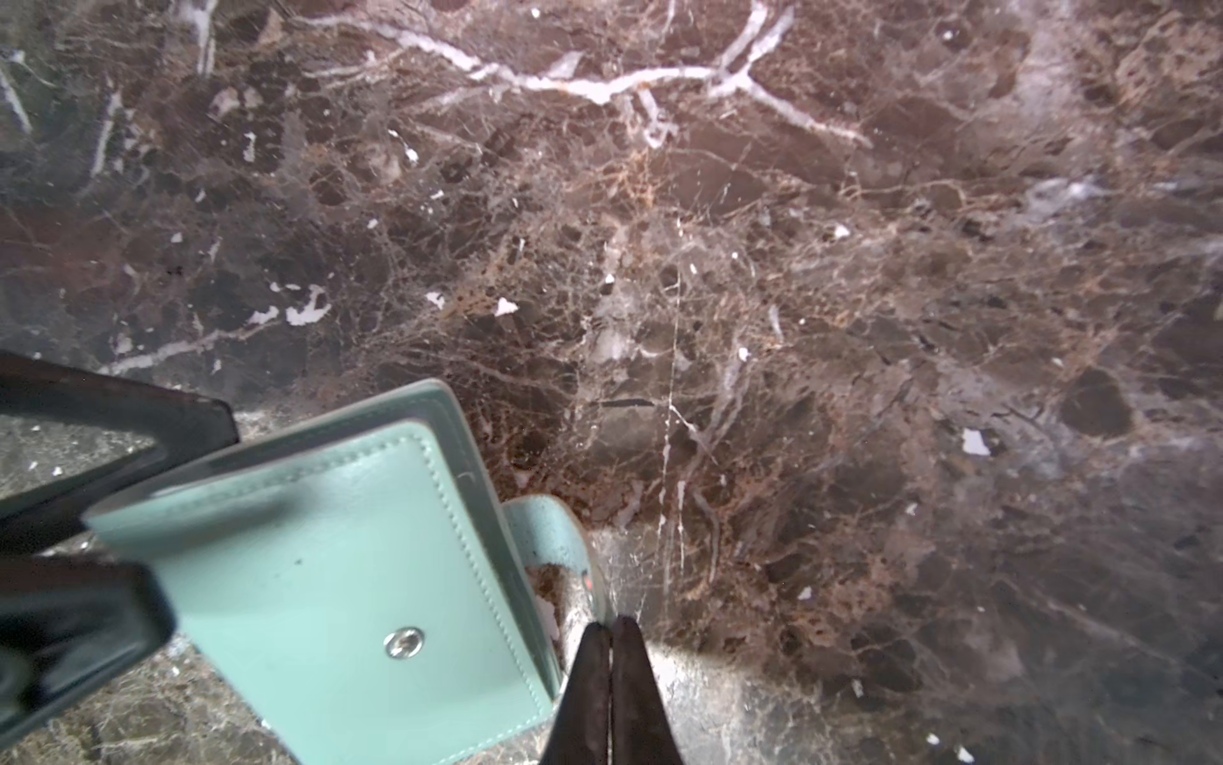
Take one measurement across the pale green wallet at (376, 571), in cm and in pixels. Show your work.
True size ≈ 10.1 cm
Endpoints: (258, 439), (520, 731)
Apparent size = √((520 − 258)² + (731 − 439)²) = 392 px
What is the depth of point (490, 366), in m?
0.153
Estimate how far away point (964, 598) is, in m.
0.119
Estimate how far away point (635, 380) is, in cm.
14.2
